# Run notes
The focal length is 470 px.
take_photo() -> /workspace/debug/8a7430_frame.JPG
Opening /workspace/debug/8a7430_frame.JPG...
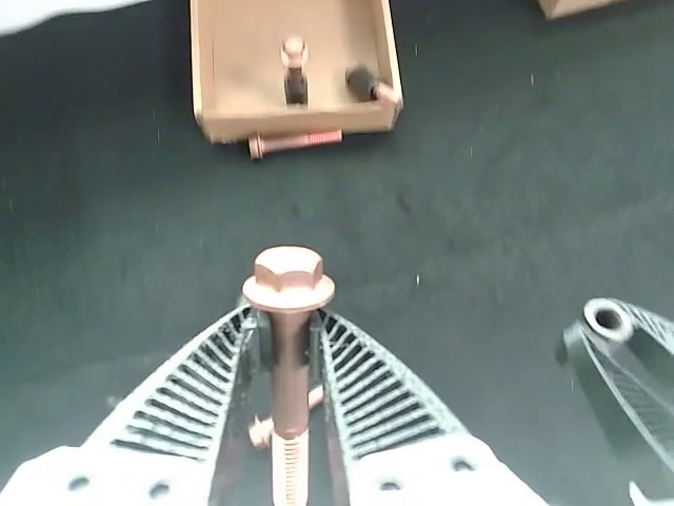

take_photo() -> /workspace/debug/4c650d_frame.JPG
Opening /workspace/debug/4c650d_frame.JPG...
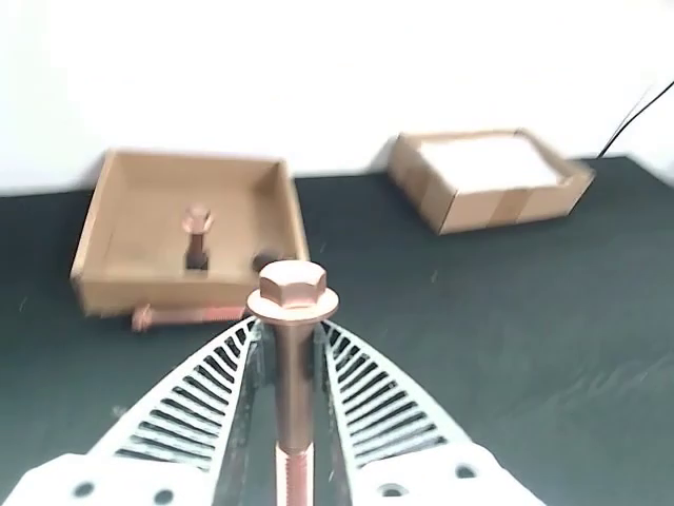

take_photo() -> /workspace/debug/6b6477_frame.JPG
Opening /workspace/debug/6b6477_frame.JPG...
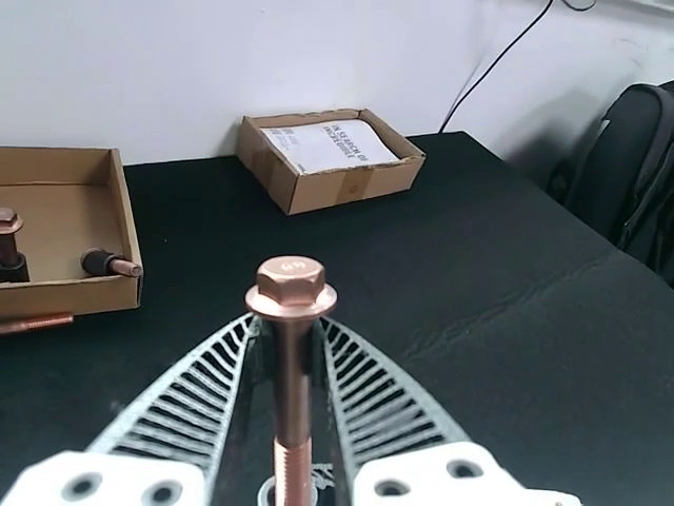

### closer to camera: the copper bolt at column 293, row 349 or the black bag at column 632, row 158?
The copper bolt

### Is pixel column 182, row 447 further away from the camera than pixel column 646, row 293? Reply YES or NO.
NO

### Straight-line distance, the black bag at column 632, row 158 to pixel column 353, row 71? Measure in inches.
24.5 inches

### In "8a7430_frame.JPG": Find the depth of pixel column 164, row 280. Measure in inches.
15.8 inches

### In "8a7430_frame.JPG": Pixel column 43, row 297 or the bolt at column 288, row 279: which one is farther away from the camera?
Pixel column 43, row 297

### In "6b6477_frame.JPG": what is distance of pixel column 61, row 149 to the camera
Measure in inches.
20.4 inches

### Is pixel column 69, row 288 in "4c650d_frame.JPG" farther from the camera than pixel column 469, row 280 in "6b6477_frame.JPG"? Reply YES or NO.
NO

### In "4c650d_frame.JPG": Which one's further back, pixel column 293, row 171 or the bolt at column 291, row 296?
Pixel column 293, row 171

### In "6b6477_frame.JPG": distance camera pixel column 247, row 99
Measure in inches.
24.3 inches

